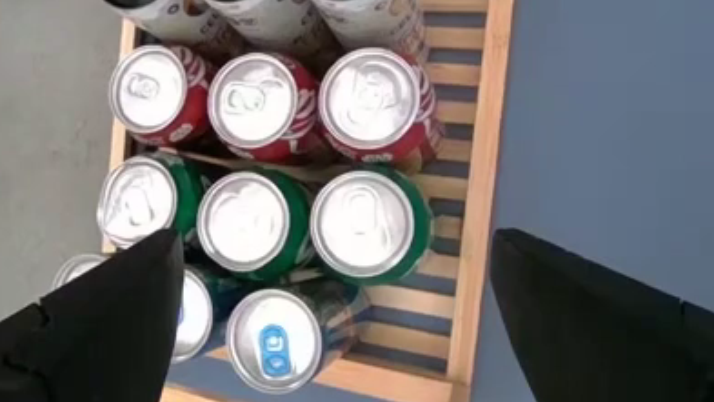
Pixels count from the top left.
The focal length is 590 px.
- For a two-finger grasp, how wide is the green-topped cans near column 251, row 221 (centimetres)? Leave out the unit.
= 6.1
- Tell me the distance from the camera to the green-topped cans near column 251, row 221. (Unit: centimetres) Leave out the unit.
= 31.8
